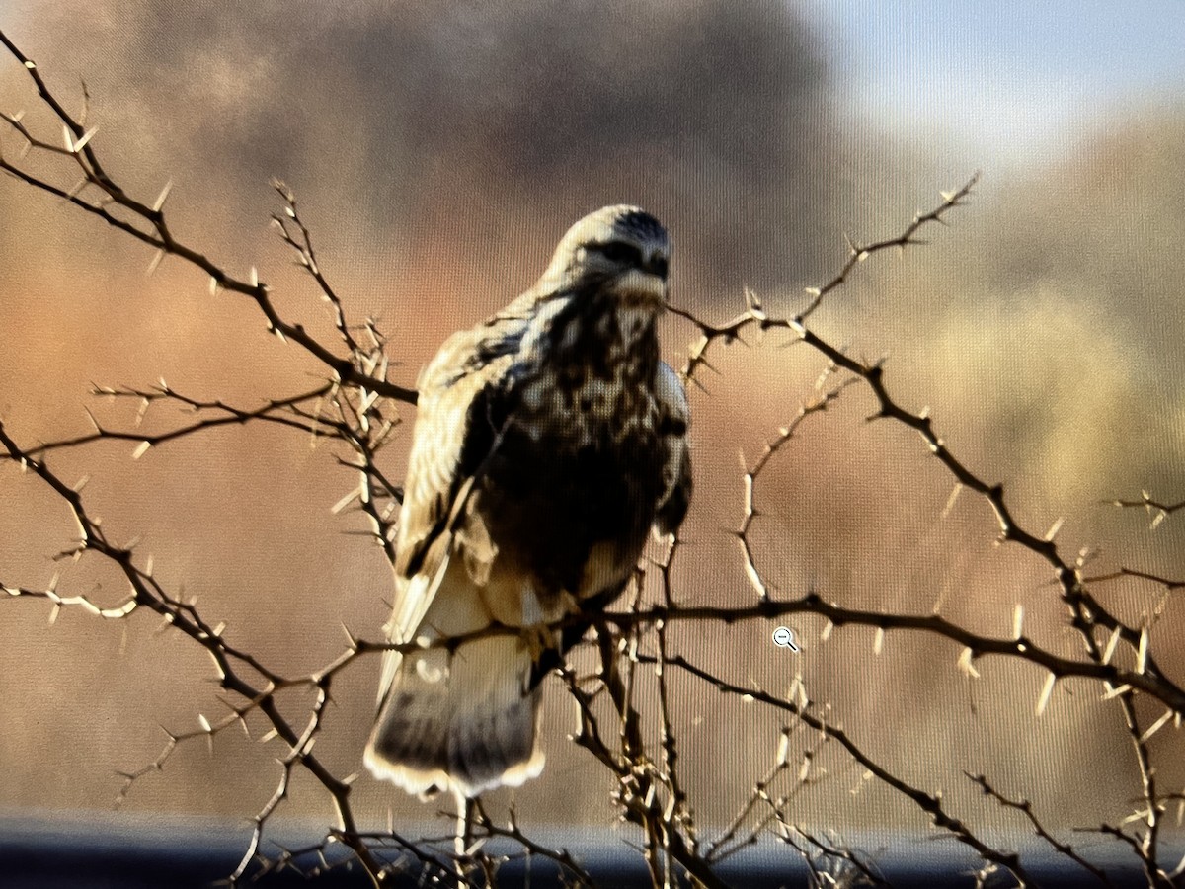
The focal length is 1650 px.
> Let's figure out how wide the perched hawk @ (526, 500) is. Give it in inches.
8.1 in
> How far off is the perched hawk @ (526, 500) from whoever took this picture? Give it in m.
1.242 m
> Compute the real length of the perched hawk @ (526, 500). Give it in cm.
47.0 cm
